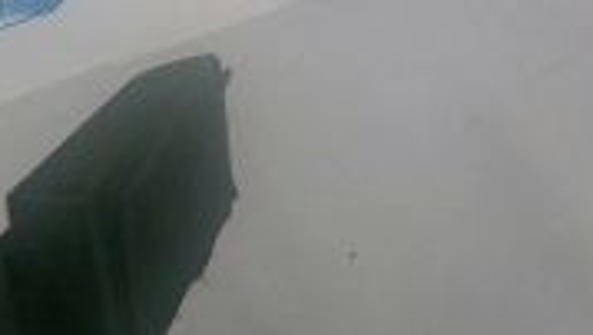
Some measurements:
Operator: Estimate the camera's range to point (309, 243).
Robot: Roughly 18.1 cm.
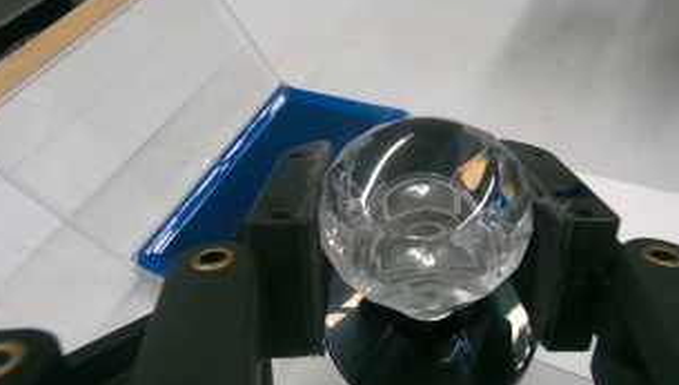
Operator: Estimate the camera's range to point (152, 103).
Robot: Roughly 29.3 cm.
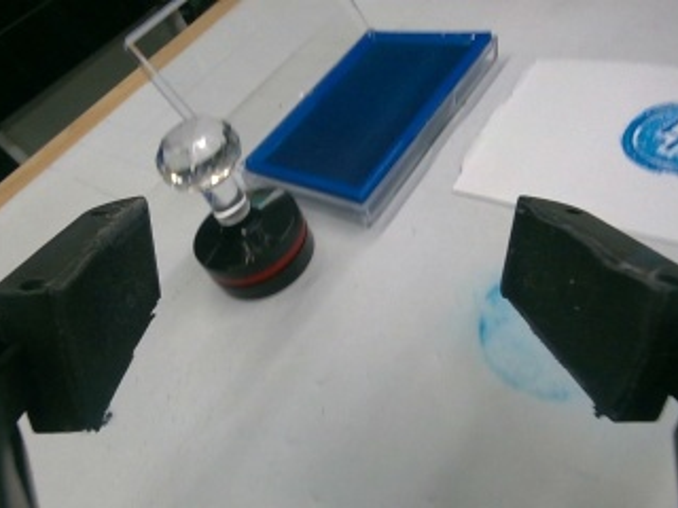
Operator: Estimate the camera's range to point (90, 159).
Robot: Roughly 35.5 cm.
